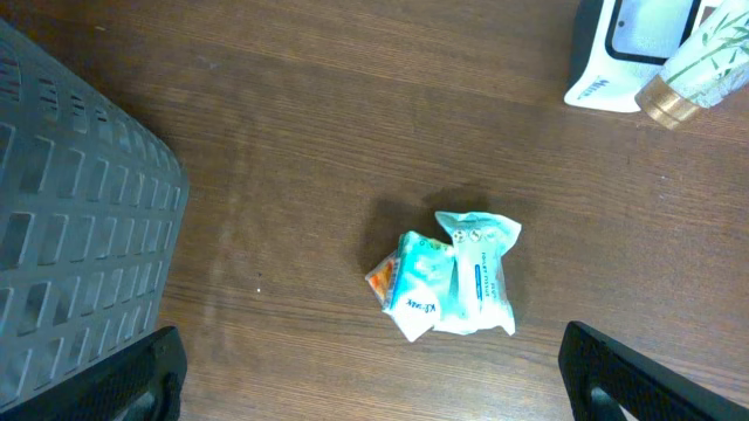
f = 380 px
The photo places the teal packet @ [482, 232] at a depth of 353 mm.
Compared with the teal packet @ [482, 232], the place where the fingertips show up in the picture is lower.
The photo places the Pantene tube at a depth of 254 mm.
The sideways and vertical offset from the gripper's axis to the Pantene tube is 234 mm right and 67 mm up.
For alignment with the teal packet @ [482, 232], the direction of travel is right.
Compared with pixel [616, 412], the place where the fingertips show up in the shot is higher.
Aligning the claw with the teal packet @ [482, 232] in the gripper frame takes 100 mm right and 101 mm down.
